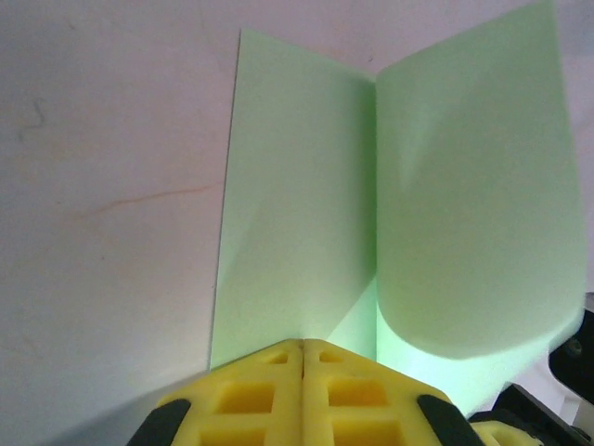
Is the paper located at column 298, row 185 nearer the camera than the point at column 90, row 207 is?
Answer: no
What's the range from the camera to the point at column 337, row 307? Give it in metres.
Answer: Estimated at 0.100 m.
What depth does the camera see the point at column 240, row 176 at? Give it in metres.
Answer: Roughly 0.070 m.
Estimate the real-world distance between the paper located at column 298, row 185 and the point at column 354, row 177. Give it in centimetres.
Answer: 1.8 cm or so.
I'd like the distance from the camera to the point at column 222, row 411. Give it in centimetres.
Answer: Roughly 6.5 cm.
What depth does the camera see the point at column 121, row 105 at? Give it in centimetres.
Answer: Roughly 5.3 cm.
